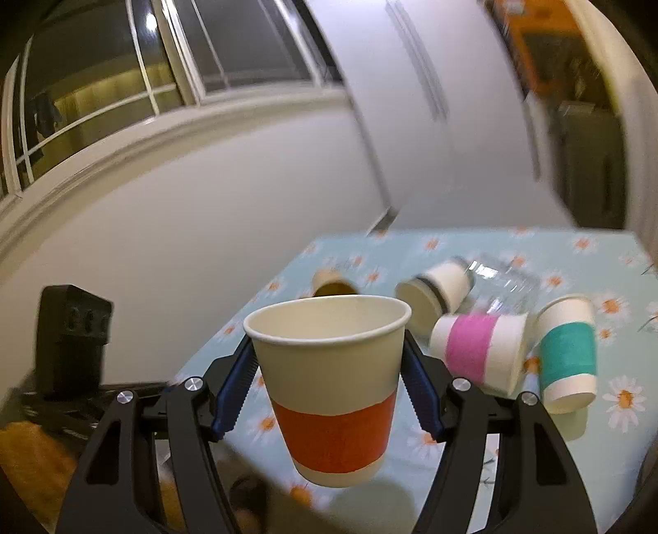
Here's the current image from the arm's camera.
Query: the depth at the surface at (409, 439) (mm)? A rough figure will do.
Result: Depth: 183 millimetres.
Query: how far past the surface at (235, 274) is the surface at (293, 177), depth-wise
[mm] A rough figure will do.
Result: by 187 millimetres
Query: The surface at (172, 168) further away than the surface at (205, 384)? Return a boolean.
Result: True
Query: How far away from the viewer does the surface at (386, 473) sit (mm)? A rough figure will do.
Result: Estimated at 162 millimetres.
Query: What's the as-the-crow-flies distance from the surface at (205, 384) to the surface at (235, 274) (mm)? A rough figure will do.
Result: approx 790 millimetres
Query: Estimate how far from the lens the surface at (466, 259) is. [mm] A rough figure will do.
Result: Depth: 366 millimetres.
